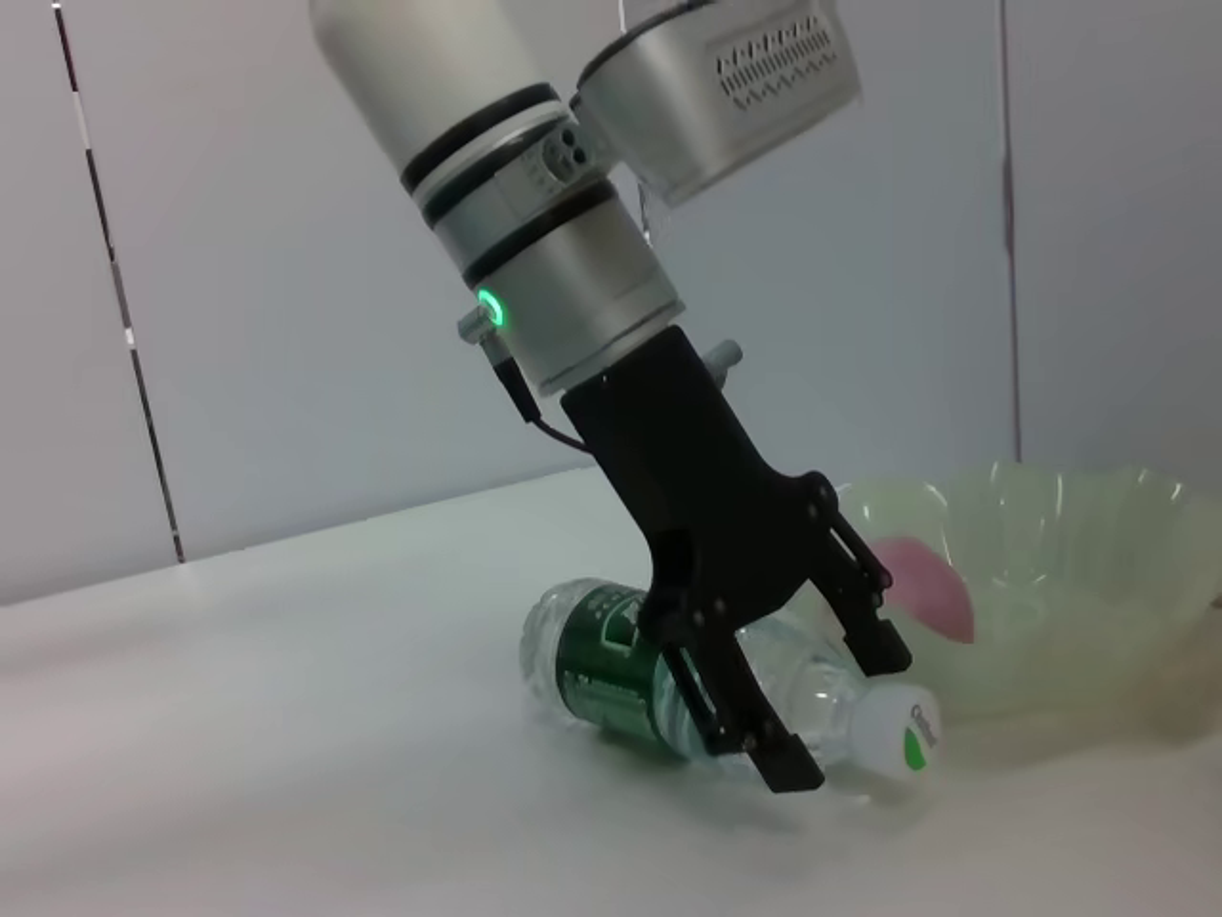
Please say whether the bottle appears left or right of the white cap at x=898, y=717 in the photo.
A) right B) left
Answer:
B
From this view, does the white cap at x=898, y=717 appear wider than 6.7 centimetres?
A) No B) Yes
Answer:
A
